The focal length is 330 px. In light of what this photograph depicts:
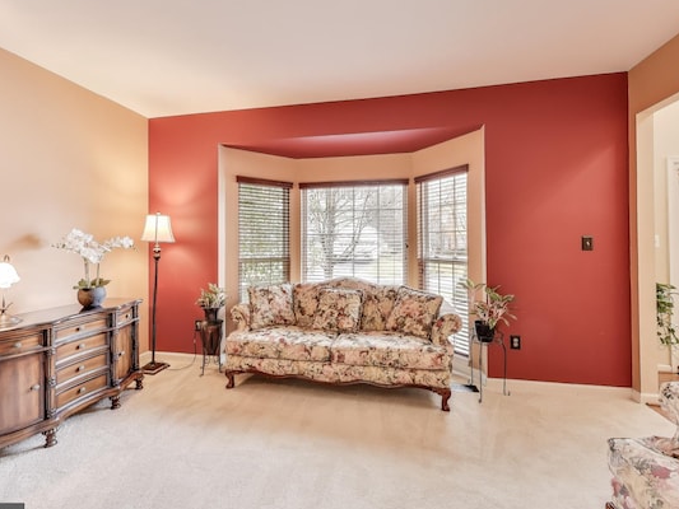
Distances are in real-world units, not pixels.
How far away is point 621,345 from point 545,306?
0.69 metres

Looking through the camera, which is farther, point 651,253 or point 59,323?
point 651,253

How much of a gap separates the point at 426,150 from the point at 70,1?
317cm

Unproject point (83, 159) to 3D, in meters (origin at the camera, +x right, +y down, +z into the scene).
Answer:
(-2.42, -0.89, 3.18)

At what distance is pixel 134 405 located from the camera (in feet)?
9.00

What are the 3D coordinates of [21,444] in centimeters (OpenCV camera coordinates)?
(-211, 126, 220)

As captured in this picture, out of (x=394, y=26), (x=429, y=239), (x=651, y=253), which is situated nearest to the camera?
(x=394, y=26)

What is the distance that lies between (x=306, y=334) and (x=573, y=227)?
8.61 ft

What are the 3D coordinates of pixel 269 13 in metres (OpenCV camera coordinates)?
(-0.45, -1.55, 2.17)

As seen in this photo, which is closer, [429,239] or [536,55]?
[536,55]

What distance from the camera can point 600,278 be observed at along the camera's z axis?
2889 mm

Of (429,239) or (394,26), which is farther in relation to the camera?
(429,239)

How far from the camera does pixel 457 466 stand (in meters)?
1.92

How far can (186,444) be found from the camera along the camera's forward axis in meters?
2.17

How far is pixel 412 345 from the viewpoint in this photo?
9.01 ft

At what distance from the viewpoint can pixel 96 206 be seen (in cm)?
330

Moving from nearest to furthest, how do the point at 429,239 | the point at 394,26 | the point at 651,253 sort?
the point at 394,26
the point at 651,253
the point at 429,239

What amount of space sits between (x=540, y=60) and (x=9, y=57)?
13.7ft

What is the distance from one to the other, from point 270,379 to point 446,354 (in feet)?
5.61

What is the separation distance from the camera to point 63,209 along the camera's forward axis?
3.00 meters

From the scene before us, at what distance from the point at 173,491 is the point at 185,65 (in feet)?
9.98

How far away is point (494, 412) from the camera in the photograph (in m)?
2.57

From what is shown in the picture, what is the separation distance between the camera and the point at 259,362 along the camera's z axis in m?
2.98
